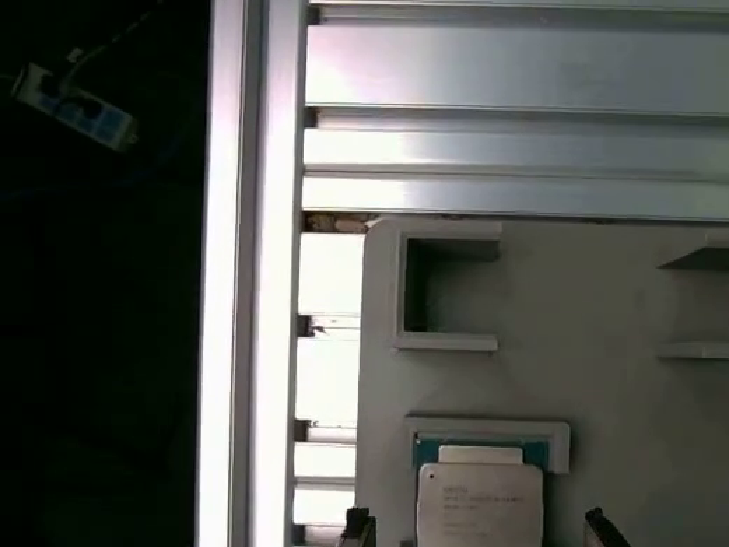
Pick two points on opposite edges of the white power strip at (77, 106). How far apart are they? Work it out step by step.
Real size ~ 7.2 cm
Edges: (68, 125), (86, 92)
Size in pixels = sqrt((86 - 68)**2 + (125 - 92)**2) = 38 px
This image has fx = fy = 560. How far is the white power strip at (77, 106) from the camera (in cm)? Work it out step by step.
Depth = focal length * real size / size in pixels = 560 * 7.2 / 38 = 106.1 cm
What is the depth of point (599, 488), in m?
0.20
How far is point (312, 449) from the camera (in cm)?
21.2
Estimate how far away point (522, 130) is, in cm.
21.0
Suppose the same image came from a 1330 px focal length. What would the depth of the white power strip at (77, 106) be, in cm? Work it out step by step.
Depth = focal length * real size / size in pixels = 1330 * 7.2 / 38 = 252.0 cm
